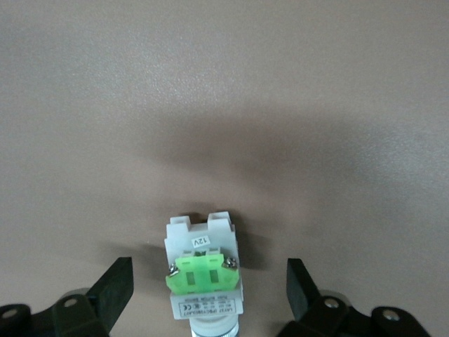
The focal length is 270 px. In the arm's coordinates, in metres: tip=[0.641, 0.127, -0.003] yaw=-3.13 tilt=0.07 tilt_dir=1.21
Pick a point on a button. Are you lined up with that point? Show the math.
Button: pixel (206, 281)
Where the gripper would land: (209, 274)
Offset right in the image ~ 0.001 m
Offset up in the image ~ 0.010 m (measured parallel to the ground, though from here the point appears below the landing spot)
Image right, in the arm's axes = (cos(yaw), sin(yaw)) = (cos(-3.13), sin(-3.13)) = (-1.000, -0.012)
Image up, in the arm's axes = (-sin(yaw), cos(yaw)) = (0.012, -1.000)
Move = offset right * image right + offset up * image up = 0.001 * (-1.000, -0.012) + 0.010 * (0.012, -1.000) = (-0.001, -0.010) m
New position = tip + move = (0.641, 0.127) + (-0.001, -0.010) = (0.640, 0.117) m
Length of the move = sqrt((-0.001)**2 + (-0.010)**2) = 0.010 m
Lined up (within 0.02 m)? 0.010 < 0.02, so yes
